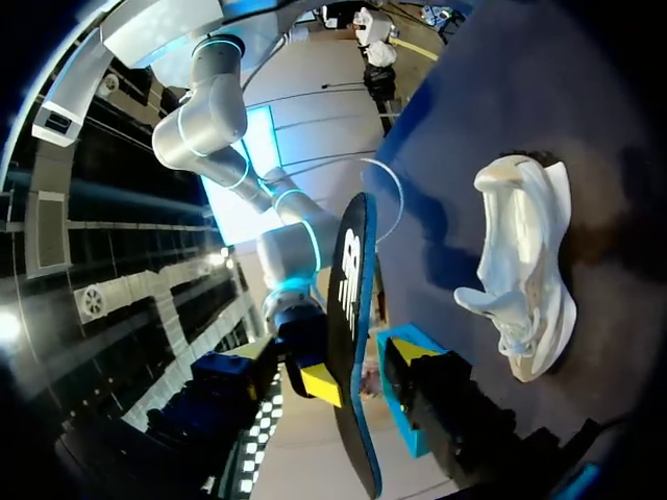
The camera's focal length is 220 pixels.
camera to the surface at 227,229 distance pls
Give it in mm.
1705
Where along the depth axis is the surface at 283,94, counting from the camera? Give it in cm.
186.6
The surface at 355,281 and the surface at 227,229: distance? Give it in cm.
183.9
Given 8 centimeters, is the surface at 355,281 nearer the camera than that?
no
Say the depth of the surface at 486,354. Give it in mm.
327
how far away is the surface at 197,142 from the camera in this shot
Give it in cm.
29.5
